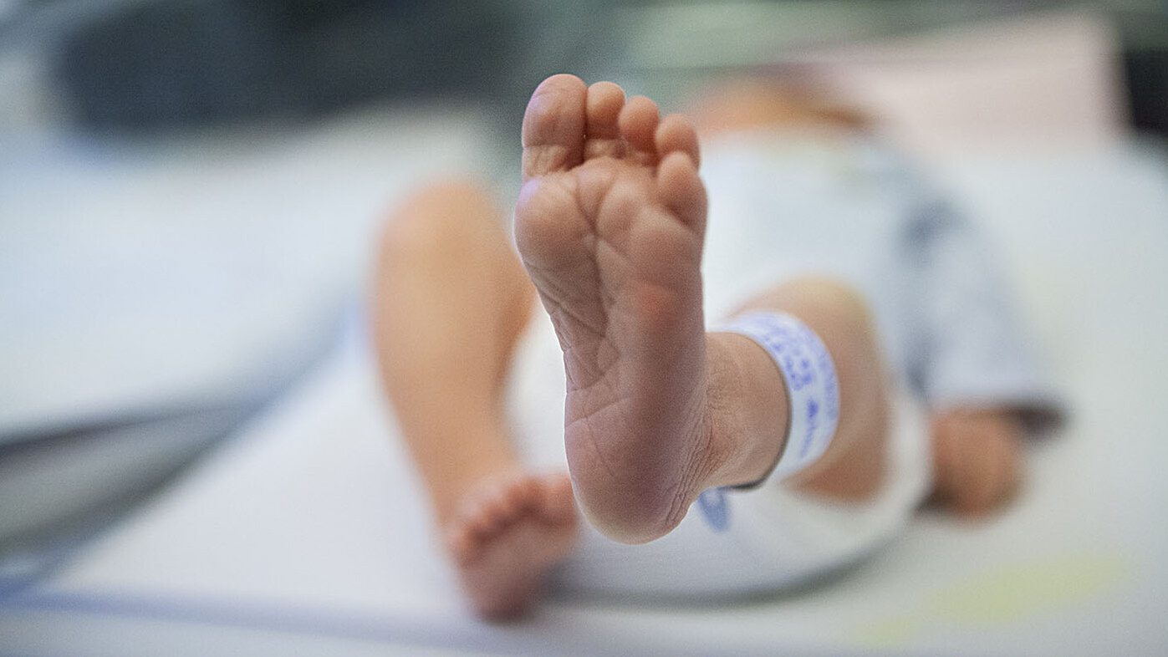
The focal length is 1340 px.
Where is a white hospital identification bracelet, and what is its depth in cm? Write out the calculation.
Pixel: (800, 386)
Edge pixels: (777, 312), (814, 461)
Span in the image = sqrt((814 - 777)^2 + (461 - 312)^2) = 154 px
True span ≈ 3.2 cm
Depth = focal length * true span / span in the image = 1340 * 3.2 / 154 = 27.8 cm
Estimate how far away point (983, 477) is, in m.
0.365
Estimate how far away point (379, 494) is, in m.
0.384
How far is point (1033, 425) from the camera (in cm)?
40.7
